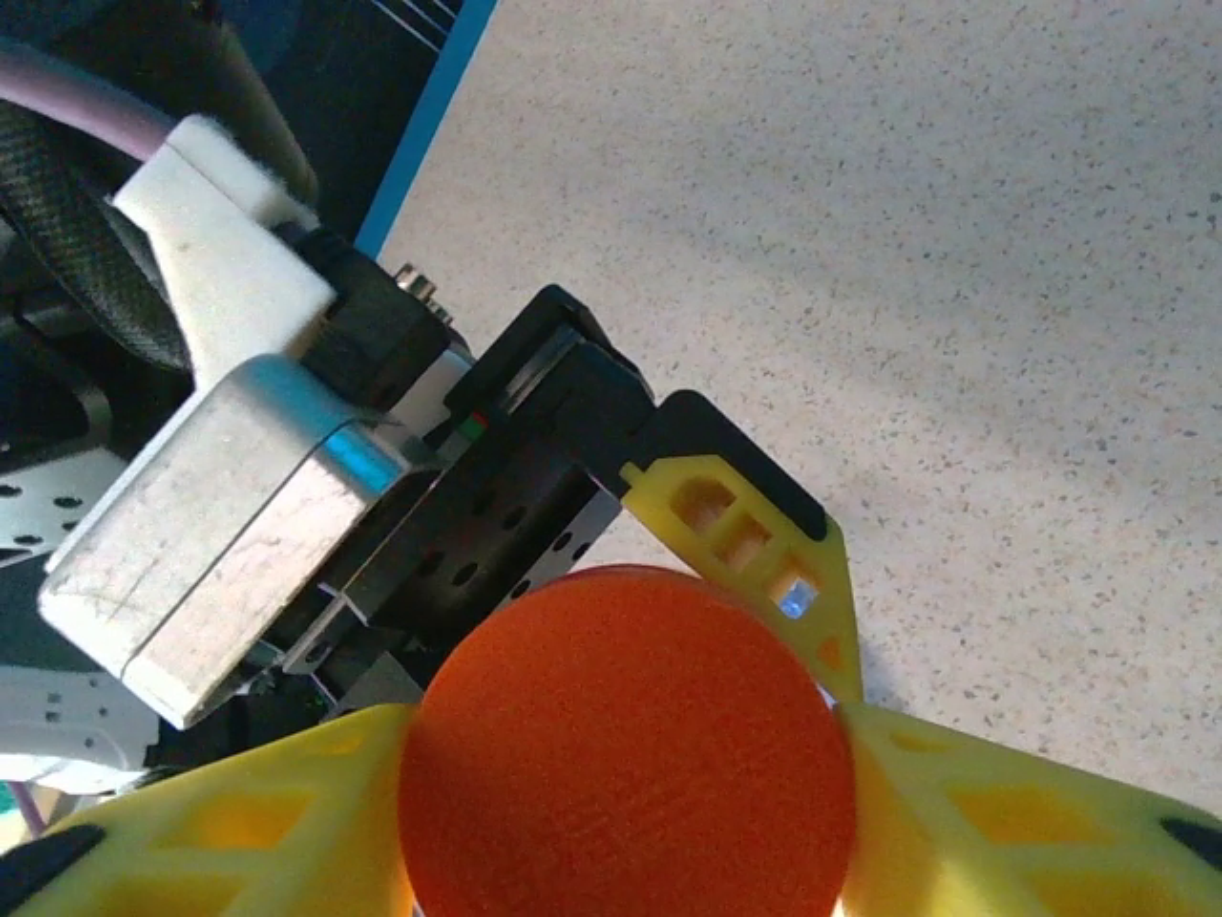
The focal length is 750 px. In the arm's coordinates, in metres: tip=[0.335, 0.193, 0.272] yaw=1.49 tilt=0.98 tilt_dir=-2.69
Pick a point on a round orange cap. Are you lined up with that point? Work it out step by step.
Round orange cap: at (627, 755)
Going straight down, the gripper lands at: (624, 744)
Offset right in the image: about 0.010 m
Offset up in the image: about -0.001 m
Image right, in the arm's axes = (cos(yaw), sin(yaw)) = (cos(1.49), sin(1.49)) = (0.081, 0.997)
Image up, in the arm's axes = (-sin(yaw), cos(yaw)) = (-0.997, 0.081)
Move = offset right * image right + offset up * image up = 0.010 * (0.081, 0.997) + (-0.001) * (-0.997, 0.081) = (0.002, 0.010) m
Target = tip + move = (0.335, 0.193) + (0.002, 0.010) = (0.337, 0.203) m
Distance to move = sqrt(0.002^2 + 0.010^2) = 0.010 m
Lined up (within 0.02 m)? 0.010 < 0.02, so yes
